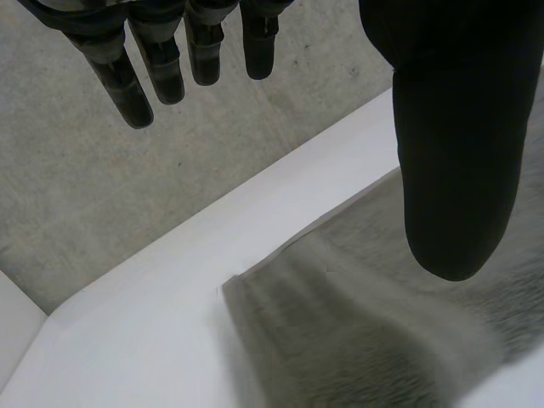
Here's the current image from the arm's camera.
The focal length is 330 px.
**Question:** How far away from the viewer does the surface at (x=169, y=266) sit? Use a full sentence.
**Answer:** The z-distance from the camera to the surface at (x=169, y=266) is 19.6 in.

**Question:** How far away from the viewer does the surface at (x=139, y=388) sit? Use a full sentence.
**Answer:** The z-distance from the camera to the surface at (x=139, y=388) is 11.0 in.

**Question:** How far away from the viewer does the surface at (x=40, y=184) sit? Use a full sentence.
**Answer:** The z-distance from the camera to the surface at (x=40, y=184) is 22.8 in.

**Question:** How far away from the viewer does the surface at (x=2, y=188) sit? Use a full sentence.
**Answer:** The z-distance from the camera to the surface at (x=2, y=188) is 22.2 in.

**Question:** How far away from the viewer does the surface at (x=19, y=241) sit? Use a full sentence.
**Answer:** The z-distance from the camera to the surface at (x=19, y=241) is 23.1 in.

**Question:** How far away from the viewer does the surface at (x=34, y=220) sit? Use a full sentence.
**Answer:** The z-distance from the camera to the surface at (x=34, y=220) is 23.1 in.

